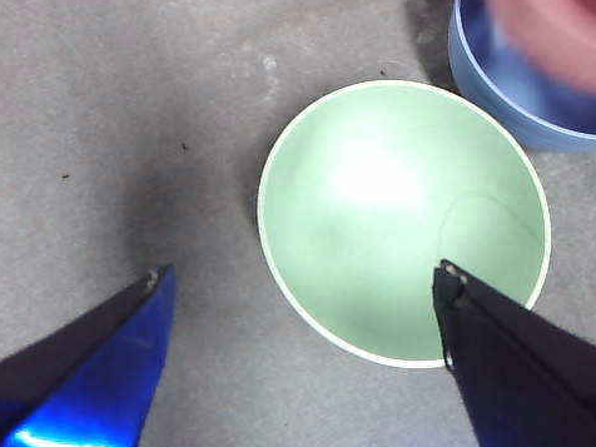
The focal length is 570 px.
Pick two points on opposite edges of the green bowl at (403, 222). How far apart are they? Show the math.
True size ≈ 14.8 cm
Edges: (285, 295), (516, 142)
Apparent size = √((516 − 285)² + (295 − 142)²) = 277 px
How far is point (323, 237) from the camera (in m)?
0.343
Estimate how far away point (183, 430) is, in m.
0.313
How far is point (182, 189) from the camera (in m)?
0.363
